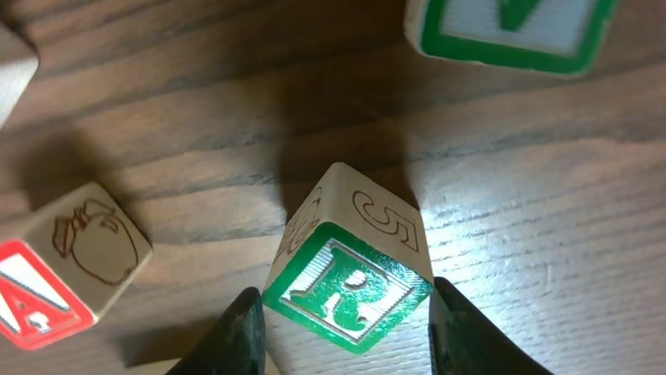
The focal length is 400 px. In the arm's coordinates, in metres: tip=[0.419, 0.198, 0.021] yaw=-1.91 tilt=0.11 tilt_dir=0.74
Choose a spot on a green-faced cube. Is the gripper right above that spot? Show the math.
Green-faced cube: at (350, 278)
Spot straight below the gripper: (336, 318)
Offset right in the image ≈ 0.003 m
Offset up in the image ≈ 0.013 m
Image right, in the arm's axes = (cos(yaw), sin(yaw)) = (cos(-1.91), sin(-1.91)) = (-0.333, -0.943)
Image up, in the arm's axes = (-sin(yaw), cos(yaw)) = (0.943, -0.333)
Move = offset right × image right + offset up × image up = 0.003 × (-0.333, -0.943) + 0.013 × (0.943, -0.333) = (0.011, -0.007) m
Goal = tip + move = (0.419, 0.198) + (0.011, -0.007) = (0.430, 0.191) m
Distance to move = √(0.011² + (-0.007)²) = 0.013 m
Lined up (within 0.02 m)? 0.013 < 0.02, so yes
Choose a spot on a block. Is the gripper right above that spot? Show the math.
Block: at (42, 283)
Spot straight below the gripper: (336, 318)
Offset right in the image ≈ -0.073 m
Offset up in the image ≈ 0.006 m
Image right, in the arm's axes = (cos(yaw), sin(yaw)) = (cos(-1.91), sin(-1.91)) = (-0.333, -0.943)
Image up, in the arm's axes = (-sin(yaw), cos(yaw)) = (0.943, -0.333)
Move = offset right × image right + offset up × image up = -0.073 × (-0.333, -0.943) + 0.006 × (0.943, -0.333) = (0.030, 0.067) m
Goal = tip + move = (0.419, 0.198) + (0.030, 0.067) = (0.449, 0.265) m
Distance to move = √(0.030² + 0.067²) = 0.073 m
Lined up (within 0.02 m)? 0.073 ≥ 0.02, so no
